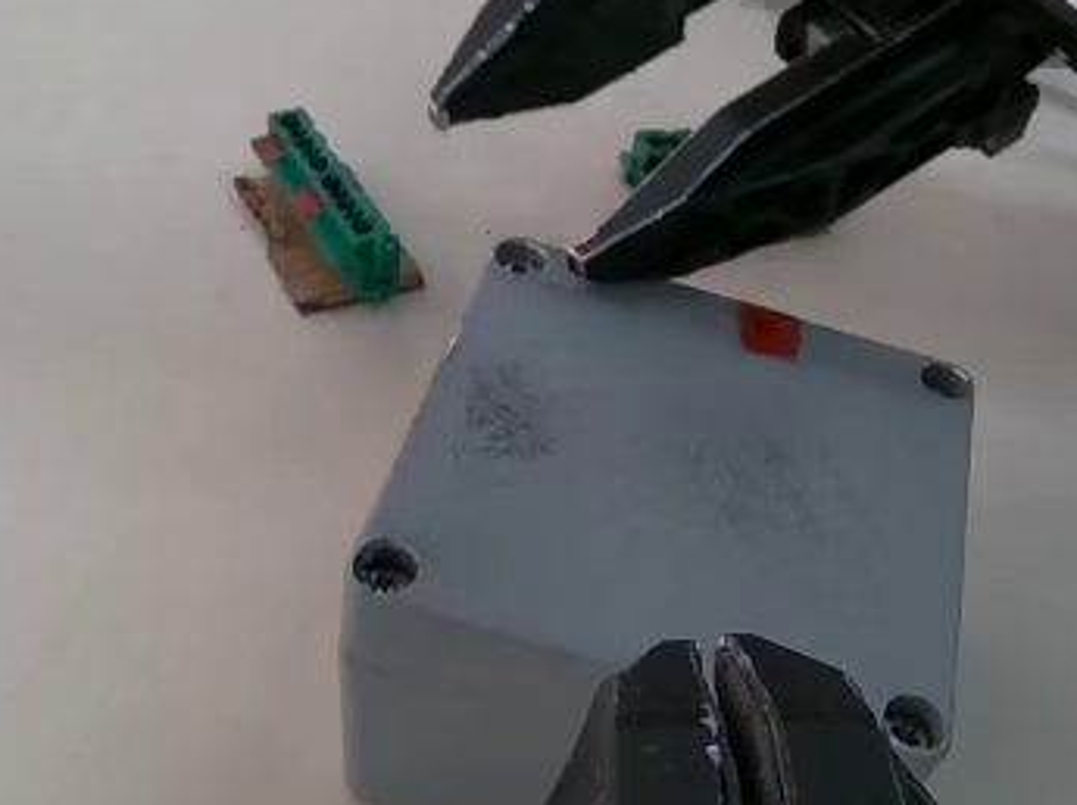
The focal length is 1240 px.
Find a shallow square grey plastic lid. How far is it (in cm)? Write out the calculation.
Location: (669, 444)
Edge pixels: (372, 505), (956, 652)
Size in the image = sqrt((956 - 372)**2 + (652 - 505)**2) = 602 px
Physical size ~ 6.9 cm
Distance from the camera = focal length * physical size / size in the image = 1240 * 6.9 / 602 = 14.2 cm
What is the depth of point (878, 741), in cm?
7.4
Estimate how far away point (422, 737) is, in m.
0.150
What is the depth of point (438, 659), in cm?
13.7
